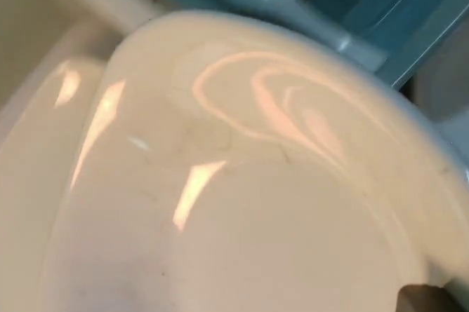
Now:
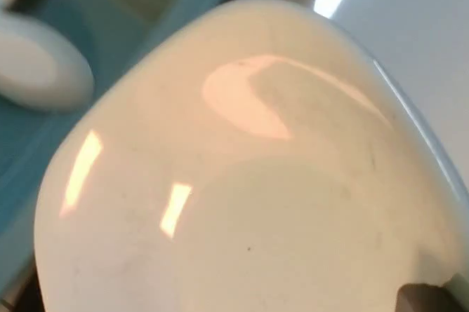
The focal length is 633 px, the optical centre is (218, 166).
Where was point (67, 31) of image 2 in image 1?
out of view
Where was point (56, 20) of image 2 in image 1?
out of view
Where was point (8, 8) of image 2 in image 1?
out of view
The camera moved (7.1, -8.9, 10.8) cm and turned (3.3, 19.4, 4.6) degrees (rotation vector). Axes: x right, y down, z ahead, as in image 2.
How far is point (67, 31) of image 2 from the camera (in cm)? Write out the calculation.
Match in image 1: out of view, so can't triangulate
Estimated depth ≈ 34.1 cm
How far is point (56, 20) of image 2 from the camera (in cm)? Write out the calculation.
Match in image 1: out of view, so can't triangulate
Estimated depth ≈ 34.2 cm
